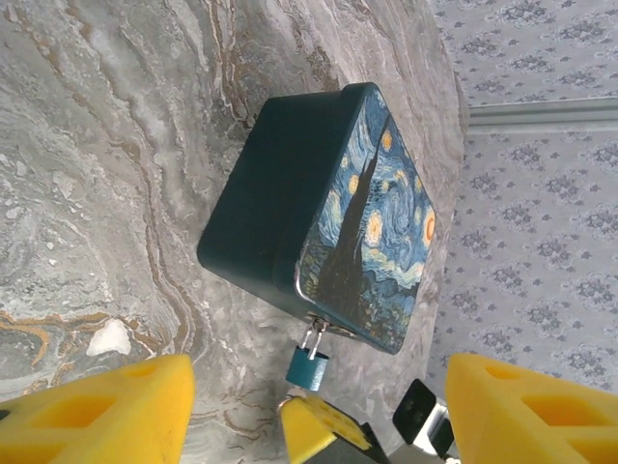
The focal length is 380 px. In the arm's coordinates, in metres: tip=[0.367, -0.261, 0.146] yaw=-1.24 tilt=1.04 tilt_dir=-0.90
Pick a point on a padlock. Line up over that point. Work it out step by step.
Padlock: at (307, 366)
Going straight down, the gripper lands at: (66, 290)
Gap right in the image ≈ 0.128 m
Gap up in the image ≈ -0.082 m
Image right, in the arm's axes = (cos(yaw), sin(yaw)) = (cos(-1.24), sin(-1.24)) = (0.325, -0.946)
Image up, in the arm's axes = (-sin(yaw), cos(yaw)) = (0.946, 0.325)
Move = gap right · image right + gap up · image up = 0.128 · (0.325, -0.946) + (-0.082) · (0.946, 0.325) = (-0.036, -0.148) m
New position = tip + move = (0.367, -0.261) + (-0.036, -0.148) = (0.331, -0.409) m
Distance to move = √((-0.036)² + (-0.148)²) = 0.152 m
Lined up to begin with (within 0.02 m)? 0.152 ≥ 0.02, so no
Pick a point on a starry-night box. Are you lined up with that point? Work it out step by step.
Starry-night box: at (321, 226)
Going straight down, the gripper lands at: (66, 290)
Gap right in the image ≈ 0.083 m
Gap up in the image ≈ 0.023 m
Image right, in the arm's axes = (cos(yaw), sin(yaw)) = (cos(-1.24), sin(-1.24)) = (0.325, -0.946)
Image up, in the arm's axes = (-sin(yaw), cos(yaw)) = (0.946, 0.325)
Move = gap right · image right + gap up · image up = 0.083 · (0.325, -0.946) + 0.023 · (0.946, 0.325) = (0.049, -0.071) m
New position = tip + move = (0.367, -0.261) + (0.049, -0.071) = (0.416, -0.332) m
Distance to move = √(0.049² + (-0.071)²) = 0.086 m
Lined up (within 0.02 m)? 0.086 ≥ 0.02, so no
